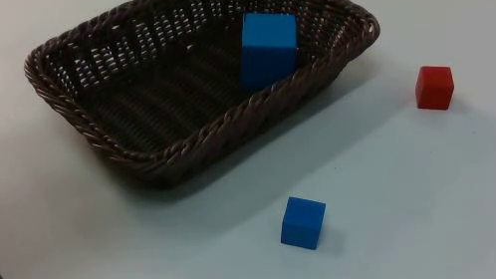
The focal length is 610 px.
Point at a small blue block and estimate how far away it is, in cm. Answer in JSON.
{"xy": [304, 215], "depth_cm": 46.1}
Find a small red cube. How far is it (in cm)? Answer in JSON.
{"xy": [434, 86], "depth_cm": 56.9}
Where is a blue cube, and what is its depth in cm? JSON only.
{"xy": [268, 59], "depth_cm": 56.0}
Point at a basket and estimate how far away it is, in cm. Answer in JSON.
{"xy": [144, 76], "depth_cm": 61.1}
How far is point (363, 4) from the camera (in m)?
0.712
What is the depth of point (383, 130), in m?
0.569
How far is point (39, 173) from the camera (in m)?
0.531
